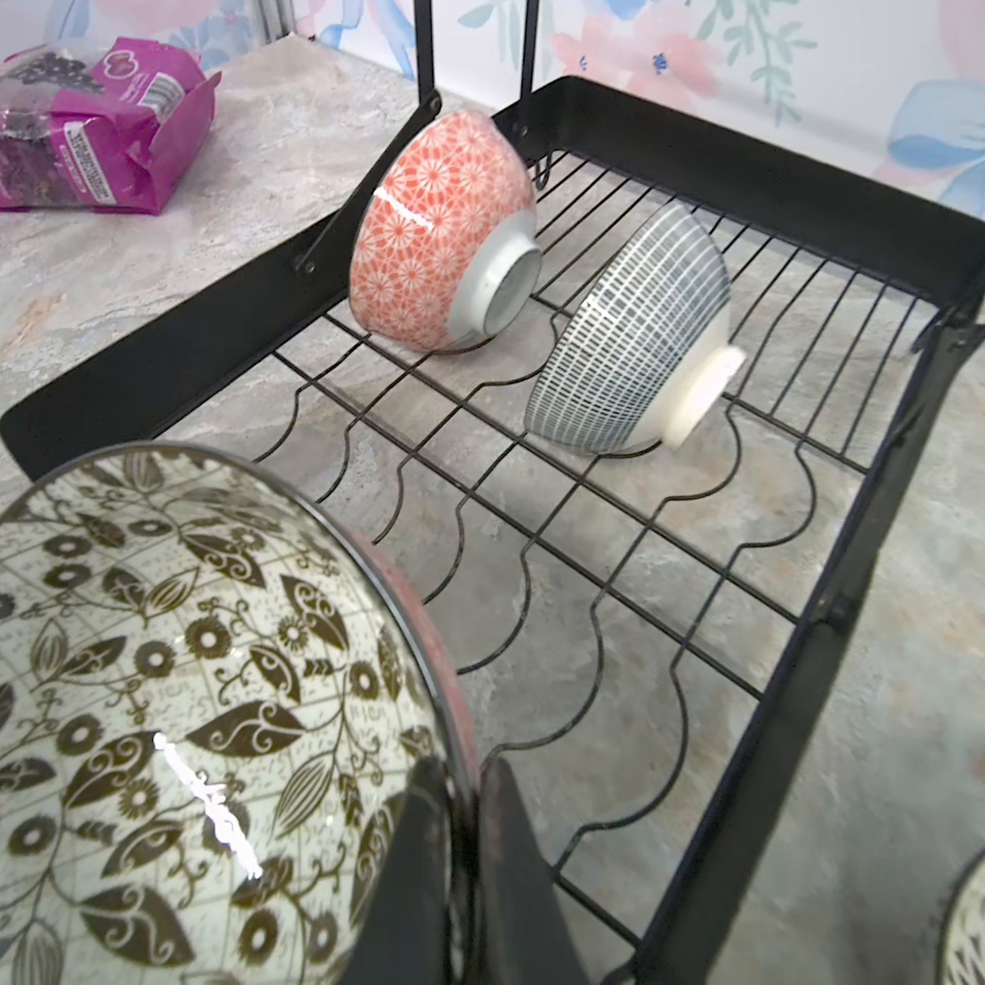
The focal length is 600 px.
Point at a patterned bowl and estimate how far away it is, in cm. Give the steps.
Location: (639, 370)
Edge pixels: (583, 301), (716, 398)
Span in the image = sqrt((716 - 583)^2 + (398 - 301)^2) = 165 px
True span: about 6.9 cm
Distance from the camera = focal length * true span / span in the image = 600 * 6.9 / 165 = 25.1 cm
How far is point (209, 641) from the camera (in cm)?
14.5
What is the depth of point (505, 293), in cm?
29.7
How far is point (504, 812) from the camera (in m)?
0.078
